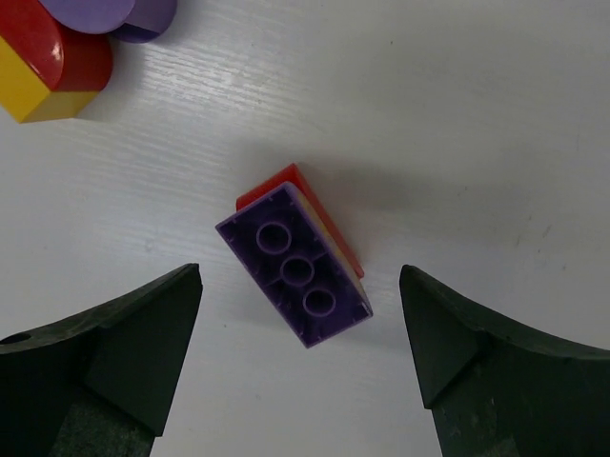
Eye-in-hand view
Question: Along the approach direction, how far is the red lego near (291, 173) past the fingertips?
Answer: ~42 millimetres

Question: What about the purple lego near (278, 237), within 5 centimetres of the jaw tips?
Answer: yes

